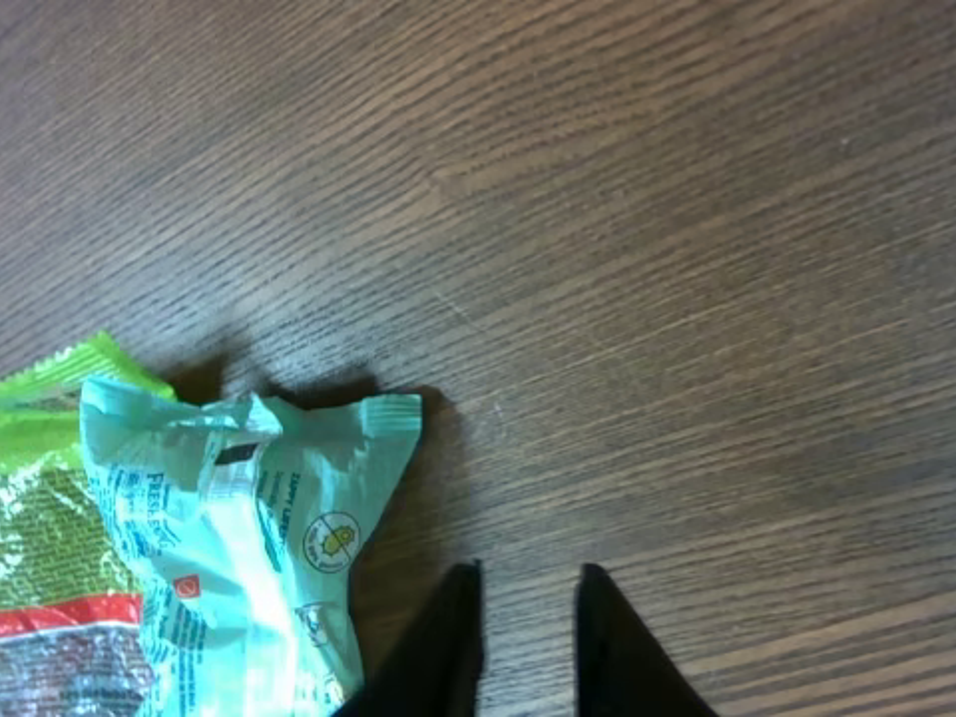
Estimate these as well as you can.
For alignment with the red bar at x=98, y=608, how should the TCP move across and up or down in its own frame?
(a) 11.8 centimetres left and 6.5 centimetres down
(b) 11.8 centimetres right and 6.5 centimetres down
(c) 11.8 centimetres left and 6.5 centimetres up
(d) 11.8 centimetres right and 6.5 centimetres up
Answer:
(a) 11.8 centimetres left and 6.5 centimetres down
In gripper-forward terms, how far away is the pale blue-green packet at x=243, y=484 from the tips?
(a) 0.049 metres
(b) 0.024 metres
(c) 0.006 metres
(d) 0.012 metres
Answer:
(a) 0.049 metres
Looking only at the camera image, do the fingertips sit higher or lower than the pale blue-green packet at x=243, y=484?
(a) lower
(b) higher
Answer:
(a) lower
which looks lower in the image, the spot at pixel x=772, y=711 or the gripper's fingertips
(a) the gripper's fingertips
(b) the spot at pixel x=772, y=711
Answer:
(b) the spot at pixel x=772, y=711
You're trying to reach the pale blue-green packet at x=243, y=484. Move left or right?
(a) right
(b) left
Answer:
(b) left
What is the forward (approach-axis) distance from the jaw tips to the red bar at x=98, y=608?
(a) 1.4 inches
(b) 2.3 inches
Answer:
(b) 2.3 inches
